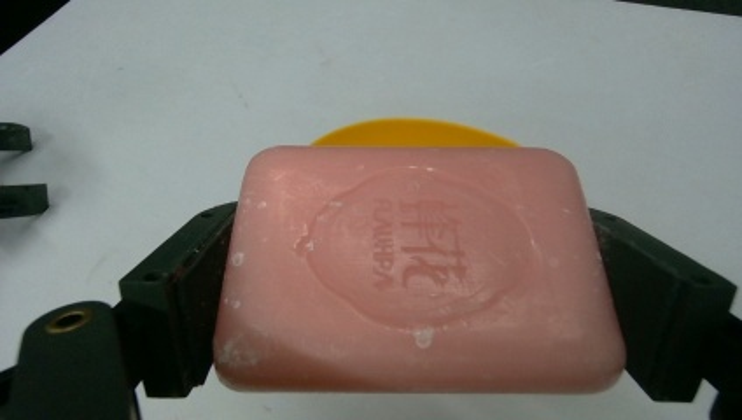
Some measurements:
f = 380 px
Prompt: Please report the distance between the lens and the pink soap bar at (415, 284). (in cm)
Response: 7.1 centimeters

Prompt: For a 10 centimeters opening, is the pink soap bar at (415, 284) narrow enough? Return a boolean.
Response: true

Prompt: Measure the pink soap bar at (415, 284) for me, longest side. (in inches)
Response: 2.9 inches

